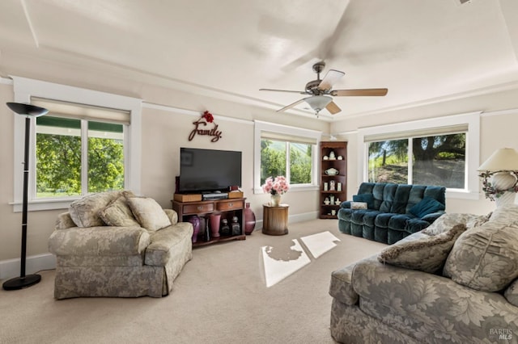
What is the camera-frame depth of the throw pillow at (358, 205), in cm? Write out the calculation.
Opposite edges: (350, 205), (367, 206)
Real span parallel to the image plane ≈ 32.1 cm
Apparent span = √((367 - 350)² + (206 - 205)²) = 17 px
Focal length ≈ 230 px
Depth = focal length · real span / apparent span = 230 · 32.1 / 17 = 434.3 cm
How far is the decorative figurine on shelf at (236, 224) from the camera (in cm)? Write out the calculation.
Opposite edges: (235, 215), (235, 235)
Real span parallel to the image plane ≈ 33.3 cm
Apparent span = 235 - 215 = 20 px
Depth = focal length · real span / apparent span = 230 · 33.3 / 20 = 382.9 cm
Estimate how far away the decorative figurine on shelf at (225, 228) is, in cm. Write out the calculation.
Opposite edges: (225, 218), (225, 236)
Real span parallel to the image plane ≈ 29.7 cm
Apparent span = 236 - 218 = 18 px
Depth = focal length · real span / apparent span = 230 · 29.7 / 18 = 379.5 cm
